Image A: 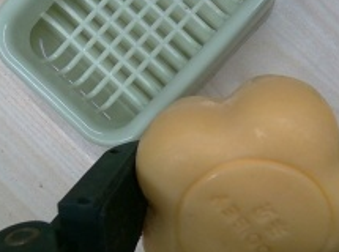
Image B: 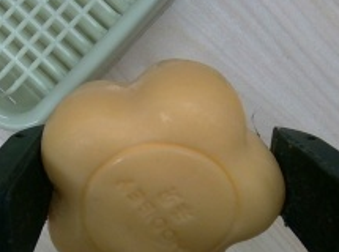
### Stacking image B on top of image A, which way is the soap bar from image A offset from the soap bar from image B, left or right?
right

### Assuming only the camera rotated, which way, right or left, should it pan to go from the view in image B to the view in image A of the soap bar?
left

